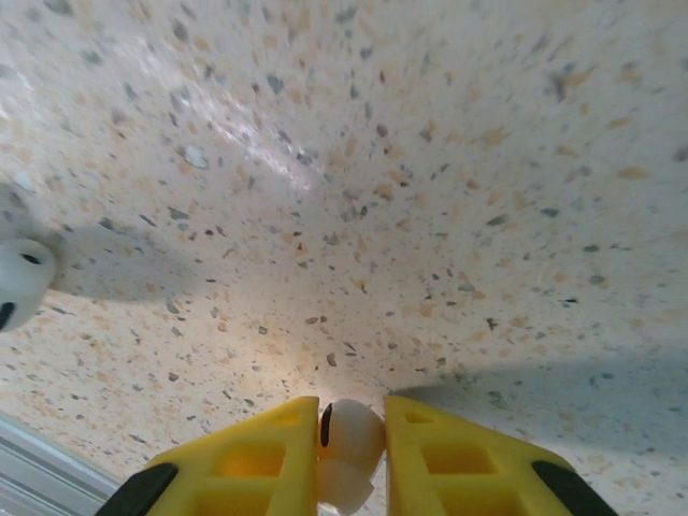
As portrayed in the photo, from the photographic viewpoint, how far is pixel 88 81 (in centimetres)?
7.2

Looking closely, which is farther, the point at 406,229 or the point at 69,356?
the point at 69,356

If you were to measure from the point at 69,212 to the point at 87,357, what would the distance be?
4.6cm

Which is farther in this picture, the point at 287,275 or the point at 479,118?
the point at 287,275

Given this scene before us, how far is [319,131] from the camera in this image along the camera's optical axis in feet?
0.226

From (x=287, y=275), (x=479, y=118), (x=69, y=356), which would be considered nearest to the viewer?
(x=479, y=118)

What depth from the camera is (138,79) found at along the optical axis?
0.070 m

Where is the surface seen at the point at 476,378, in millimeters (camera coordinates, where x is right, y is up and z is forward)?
(28, -25, 90)

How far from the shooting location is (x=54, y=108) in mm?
76

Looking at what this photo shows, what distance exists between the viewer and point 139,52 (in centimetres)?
6.8

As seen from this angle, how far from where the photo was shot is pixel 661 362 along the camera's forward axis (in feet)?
0.259

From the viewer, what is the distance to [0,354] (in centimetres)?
12.1

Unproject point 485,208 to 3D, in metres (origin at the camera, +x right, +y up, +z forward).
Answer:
(0.023, 0.009, 0.070)

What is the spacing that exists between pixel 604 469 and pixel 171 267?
109 millimetres

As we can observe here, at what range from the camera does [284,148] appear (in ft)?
0.234

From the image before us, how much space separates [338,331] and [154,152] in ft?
0.166

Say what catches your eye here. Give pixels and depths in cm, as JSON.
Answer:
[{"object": "white earbud", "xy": [346, 452], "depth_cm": 8.7}, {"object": "speckled desk", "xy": [452, 161], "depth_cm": 6.7}]

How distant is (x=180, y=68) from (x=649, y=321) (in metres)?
0.092
